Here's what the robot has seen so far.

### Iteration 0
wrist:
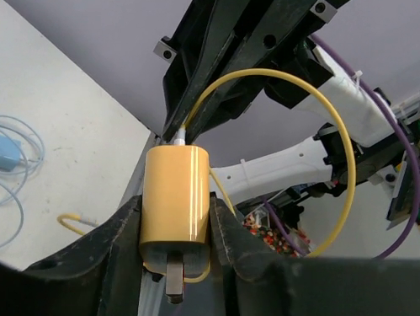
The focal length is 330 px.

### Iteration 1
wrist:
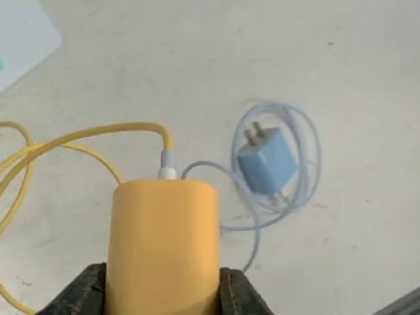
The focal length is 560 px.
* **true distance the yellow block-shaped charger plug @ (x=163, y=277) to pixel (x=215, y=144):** 35 cm
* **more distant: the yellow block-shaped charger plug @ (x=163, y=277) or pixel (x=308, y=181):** pixel (x=308, y=181)
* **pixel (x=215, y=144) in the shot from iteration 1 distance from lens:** 47 cm
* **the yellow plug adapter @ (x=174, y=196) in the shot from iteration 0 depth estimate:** 13 cm
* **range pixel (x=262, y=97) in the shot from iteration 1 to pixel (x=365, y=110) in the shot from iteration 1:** 16 cm
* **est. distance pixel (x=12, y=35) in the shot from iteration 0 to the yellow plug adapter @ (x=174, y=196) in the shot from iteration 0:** 64 cm
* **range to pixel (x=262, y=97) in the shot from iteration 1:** 51 cm
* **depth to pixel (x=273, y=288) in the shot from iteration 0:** 5 cm
